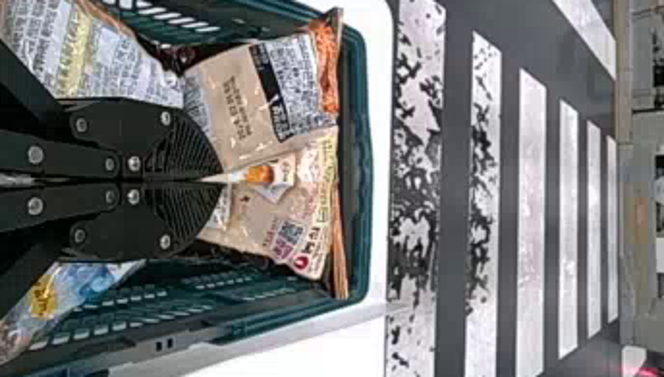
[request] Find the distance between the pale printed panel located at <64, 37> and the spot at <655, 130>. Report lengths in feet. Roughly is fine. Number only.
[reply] 23
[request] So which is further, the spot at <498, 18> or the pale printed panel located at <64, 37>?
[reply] spot at <498, 18>
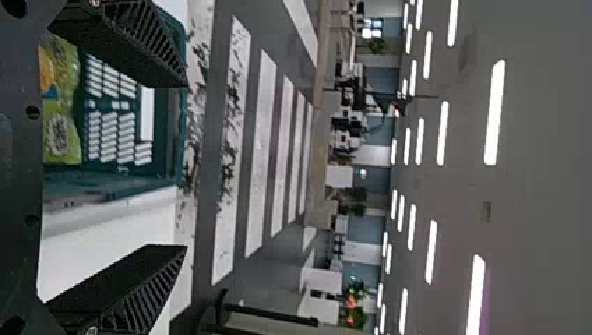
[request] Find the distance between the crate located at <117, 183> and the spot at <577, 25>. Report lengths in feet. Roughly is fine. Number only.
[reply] 11
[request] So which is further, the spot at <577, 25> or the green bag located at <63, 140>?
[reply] spot at <577, 25>
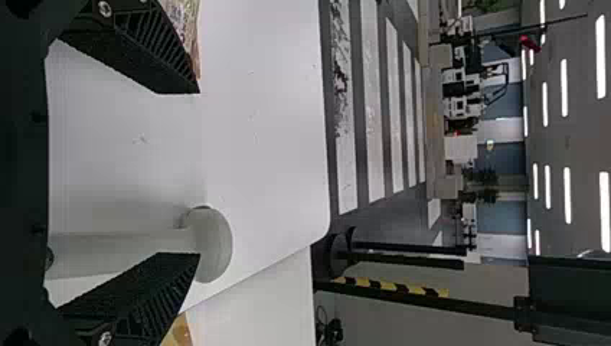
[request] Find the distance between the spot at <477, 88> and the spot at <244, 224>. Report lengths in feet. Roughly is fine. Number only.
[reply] 32
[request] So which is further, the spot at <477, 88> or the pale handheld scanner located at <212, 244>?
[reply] spot at <477, 88>
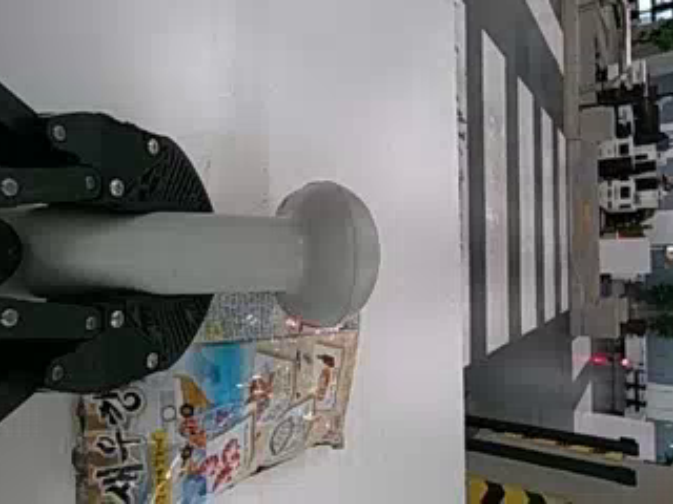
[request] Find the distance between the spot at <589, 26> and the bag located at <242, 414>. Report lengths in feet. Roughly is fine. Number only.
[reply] 28
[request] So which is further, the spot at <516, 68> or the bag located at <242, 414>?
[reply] spot at <516, 68>
